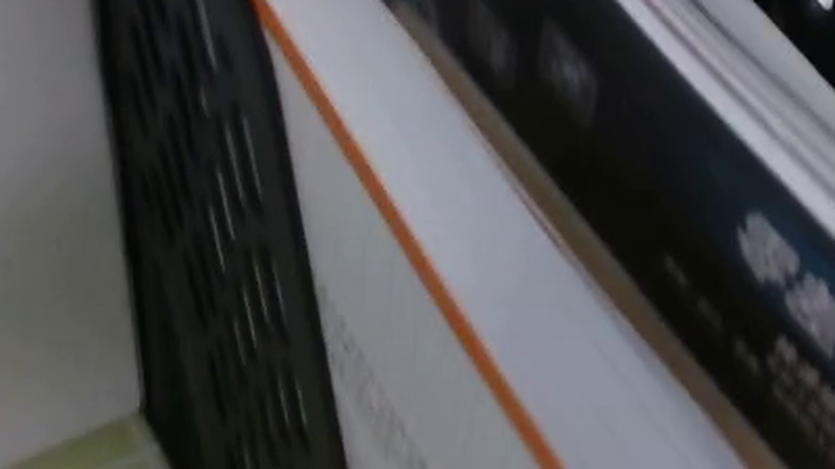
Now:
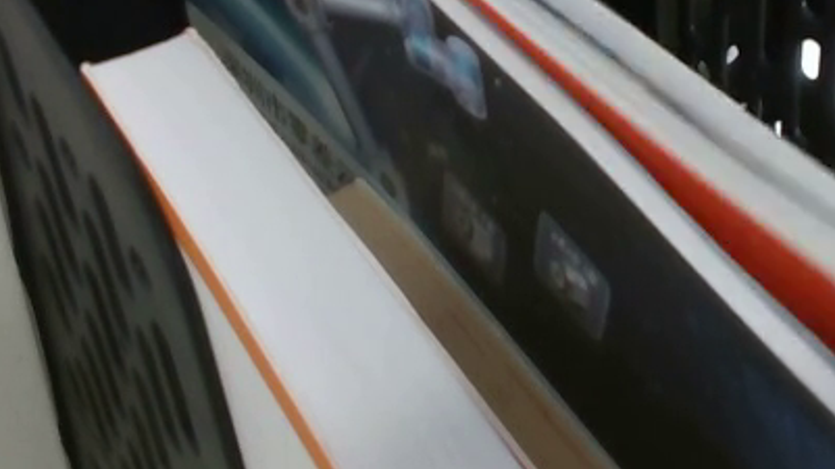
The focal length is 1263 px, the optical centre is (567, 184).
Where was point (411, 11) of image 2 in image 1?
out of view
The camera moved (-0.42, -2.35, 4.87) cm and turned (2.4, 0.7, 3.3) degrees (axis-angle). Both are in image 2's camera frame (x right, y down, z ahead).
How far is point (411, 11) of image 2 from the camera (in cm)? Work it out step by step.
In image 1: out of view, so can't triangulate
Depth ≈ 18.2 cm
